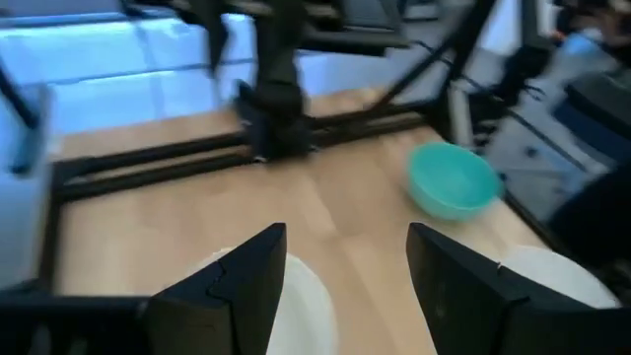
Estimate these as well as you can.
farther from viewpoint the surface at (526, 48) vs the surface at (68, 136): The surface at (526, 48)
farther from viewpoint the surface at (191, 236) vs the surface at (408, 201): The surface at (408, 201)
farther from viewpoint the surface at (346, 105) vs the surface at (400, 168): The surface at (346, 105)
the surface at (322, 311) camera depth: 12.8 inches
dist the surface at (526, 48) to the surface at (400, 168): 16.7 inches
